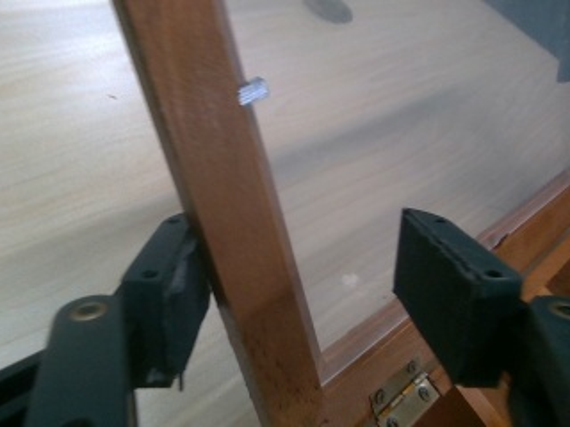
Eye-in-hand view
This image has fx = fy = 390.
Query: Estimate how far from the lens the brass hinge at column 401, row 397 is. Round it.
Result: 11 centimetres.
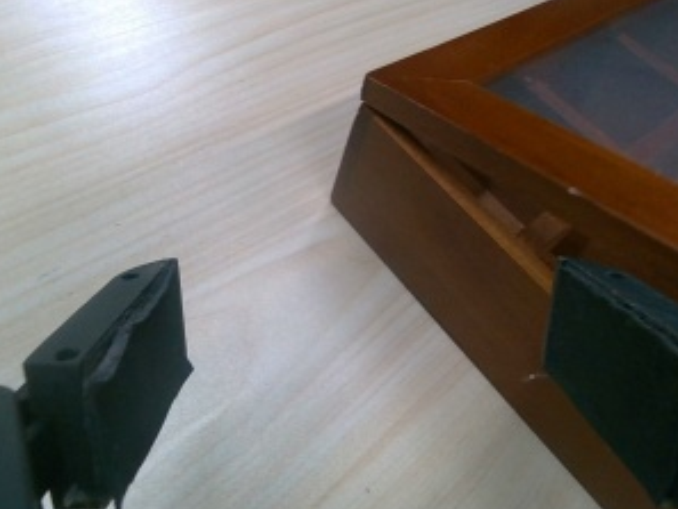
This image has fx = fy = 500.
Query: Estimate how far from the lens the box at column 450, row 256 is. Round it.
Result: 17 centimetres.
